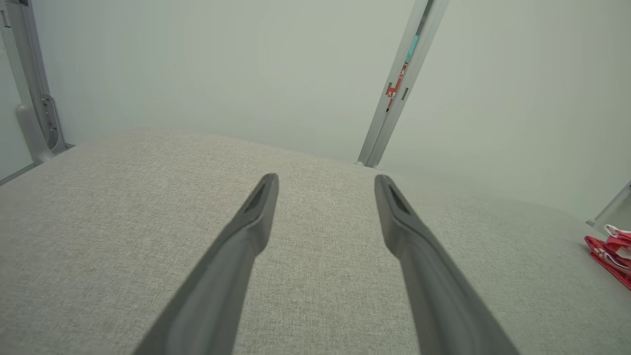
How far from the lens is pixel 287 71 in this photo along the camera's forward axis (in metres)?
0.666

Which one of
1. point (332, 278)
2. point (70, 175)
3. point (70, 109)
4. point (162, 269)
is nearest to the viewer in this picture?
point (162, 269)

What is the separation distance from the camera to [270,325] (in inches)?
7.22

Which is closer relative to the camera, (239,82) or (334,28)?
(334,28)

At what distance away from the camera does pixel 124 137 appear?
37.8 centimetres

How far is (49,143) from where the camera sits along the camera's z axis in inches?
28.23

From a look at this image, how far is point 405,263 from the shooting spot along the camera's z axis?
74 mm

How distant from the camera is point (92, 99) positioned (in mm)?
702

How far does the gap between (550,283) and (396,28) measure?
61.2 cm

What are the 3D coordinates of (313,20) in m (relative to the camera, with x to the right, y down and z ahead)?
(-0.004, -0.379, 0.607)

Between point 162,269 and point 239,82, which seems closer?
point 162,269

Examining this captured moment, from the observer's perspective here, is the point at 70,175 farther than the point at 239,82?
No

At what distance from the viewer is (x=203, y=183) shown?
306 mm

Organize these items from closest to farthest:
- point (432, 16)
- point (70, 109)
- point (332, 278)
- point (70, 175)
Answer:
point (332, 278) < point (70, 175) < point (432, 16) < point (70, 109)

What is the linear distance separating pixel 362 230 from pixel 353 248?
1.35 inches

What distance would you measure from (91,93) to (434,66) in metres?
1.003

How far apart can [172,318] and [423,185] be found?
47.3 cm

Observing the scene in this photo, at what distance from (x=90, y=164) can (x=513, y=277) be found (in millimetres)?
556

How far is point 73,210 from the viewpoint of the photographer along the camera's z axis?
23.0 cm

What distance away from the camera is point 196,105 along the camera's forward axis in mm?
713

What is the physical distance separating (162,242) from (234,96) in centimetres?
56.2

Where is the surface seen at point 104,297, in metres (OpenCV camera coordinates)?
(-0.158, 0.096, 0.171)

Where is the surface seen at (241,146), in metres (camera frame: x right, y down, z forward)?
(-0.131, -0.040, 0.428)
